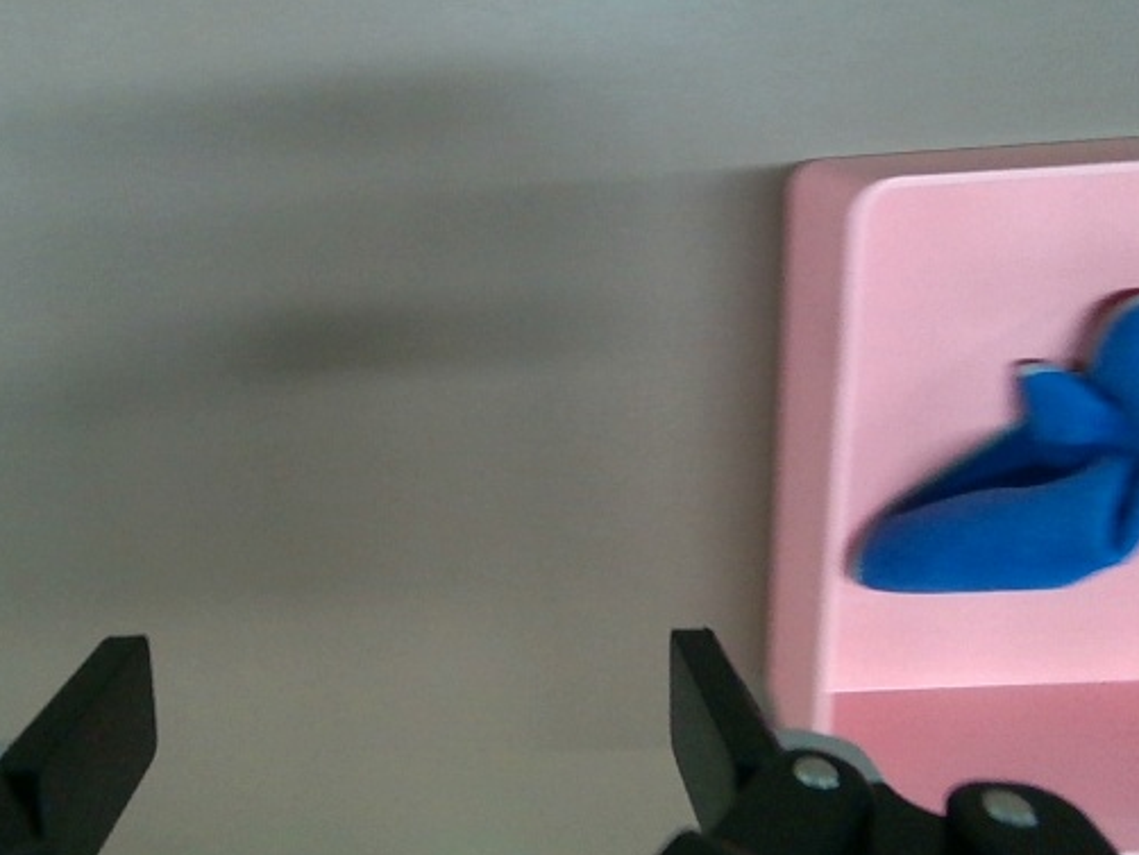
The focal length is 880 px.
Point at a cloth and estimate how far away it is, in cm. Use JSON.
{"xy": [1035, 504], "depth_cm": 38.6}
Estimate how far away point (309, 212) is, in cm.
41.4
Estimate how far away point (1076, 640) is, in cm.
48.2
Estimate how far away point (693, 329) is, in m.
0.427
